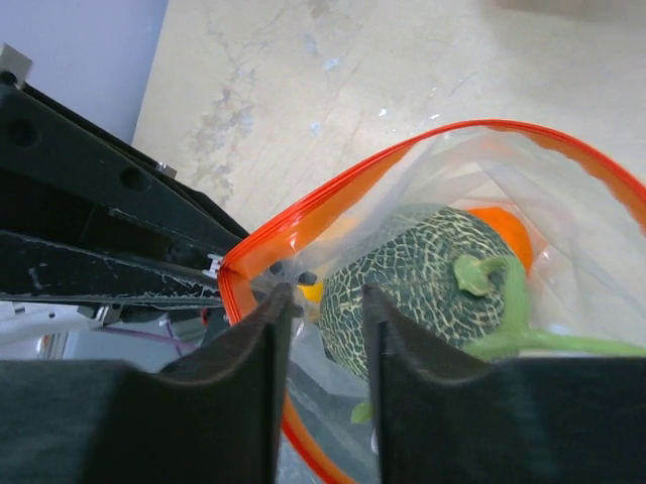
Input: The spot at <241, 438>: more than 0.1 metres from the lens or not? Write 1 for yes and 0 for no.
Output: 0
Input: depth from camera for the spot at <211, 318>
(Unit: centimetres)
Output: 54.0 centimetres
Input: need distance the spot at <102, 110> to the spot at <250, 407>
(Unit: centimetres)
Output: 68.9 centimetres
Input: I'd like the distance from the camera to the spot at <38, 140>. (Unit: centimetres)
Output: 11.2 centimetres
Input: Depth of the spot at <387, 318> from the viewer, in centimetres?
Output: 10.5 centimetres
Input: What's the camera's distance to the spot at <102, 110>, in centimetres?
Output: 62.1 centimetres
